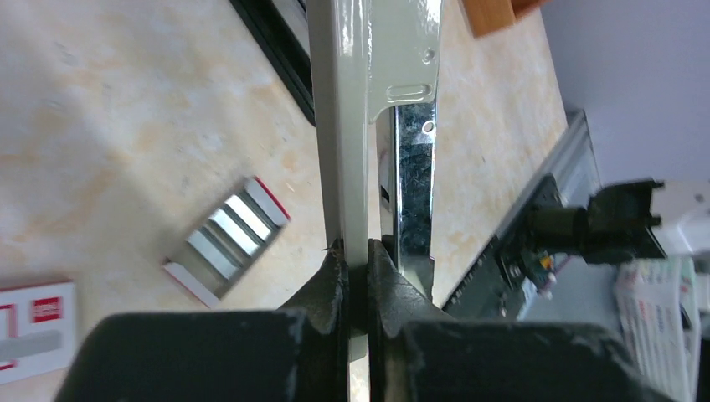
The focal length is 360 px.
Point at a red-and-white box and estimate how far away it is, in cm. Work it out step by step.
Position in the image: (38, 303)
Edge pixels: (38, 281), (38, 373)
Size in the image = 373 - 281 = 92 px
Actual size ≈ 4.0 cm
Distance = focal length × actual size / size in the image = 360 × 4.0 / 92 = 15.7 cm
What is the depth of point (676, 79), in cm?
56.3
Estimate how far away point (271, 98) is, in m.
0.247
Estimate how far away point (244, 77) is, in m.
0.234
